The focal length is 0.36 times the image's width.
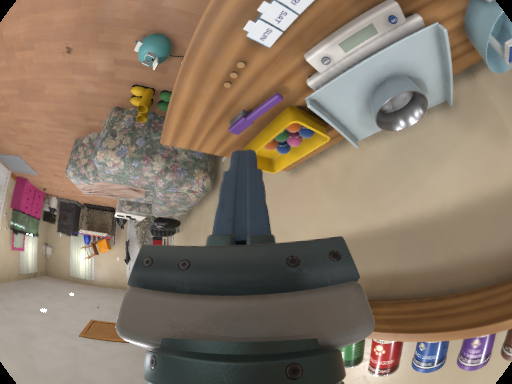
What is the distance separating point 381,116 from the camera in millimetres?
350

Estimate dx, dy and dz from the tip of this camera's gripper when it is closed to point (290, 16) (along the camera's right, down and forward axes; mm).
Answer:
(63, -233, 20)

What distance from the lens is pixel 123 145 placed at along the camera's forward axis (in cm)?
117.1

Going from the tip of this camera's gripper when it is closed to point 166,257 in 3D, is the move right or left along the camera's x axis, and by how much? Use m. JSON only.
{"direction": "left", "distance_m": 0.022}

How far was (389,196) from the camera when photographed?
1.415 ft

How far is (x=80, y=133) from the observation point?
53.13 inches

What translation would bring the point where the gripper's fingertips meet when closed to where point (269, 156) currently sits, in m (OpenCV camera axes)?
(0.060, -0.100, 0.504)

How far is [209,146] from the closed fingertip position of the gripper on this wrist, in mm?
461

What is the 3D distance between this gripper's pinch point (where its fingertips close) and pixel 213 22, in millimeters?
263

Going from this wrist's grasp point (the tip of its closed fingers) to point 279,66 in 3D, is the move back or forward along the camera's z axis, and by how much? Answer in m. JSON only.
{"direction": "forward", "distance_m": 0.148}

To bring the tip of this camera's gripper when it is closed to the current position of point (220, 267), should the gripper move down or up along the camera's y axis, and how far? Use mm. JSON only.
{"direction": "down", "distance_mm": 55}

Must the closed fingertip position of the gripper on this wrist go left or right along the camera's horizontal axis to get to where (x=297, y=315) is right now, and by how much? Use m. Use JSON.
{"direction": "right", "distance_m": 0.022}

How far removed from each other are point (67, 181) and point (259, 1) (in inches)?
174.72

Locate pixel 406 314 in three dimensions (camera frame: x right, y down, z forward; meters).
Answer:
(0.327, 0.266, 0.242)

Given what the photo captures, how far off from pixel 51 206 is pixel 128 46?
18.672 ft

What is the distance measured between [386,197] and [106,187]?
2.319 m

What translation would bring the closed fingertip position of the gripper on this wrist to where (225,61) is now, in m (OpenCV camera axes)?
(-0.049, -0.224, 0.130)

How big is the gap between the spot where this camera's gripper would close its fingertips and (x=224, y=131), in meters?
0.390

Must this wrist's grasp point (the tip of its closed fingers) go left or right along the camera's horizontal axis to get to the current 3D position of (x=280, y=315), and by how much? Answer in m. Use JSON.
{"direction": "right", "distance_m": 0.017}

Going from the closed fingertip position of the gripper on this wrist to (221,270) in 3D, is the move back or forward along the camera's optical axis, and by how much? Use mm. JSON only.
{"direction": "back", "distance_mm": 110}
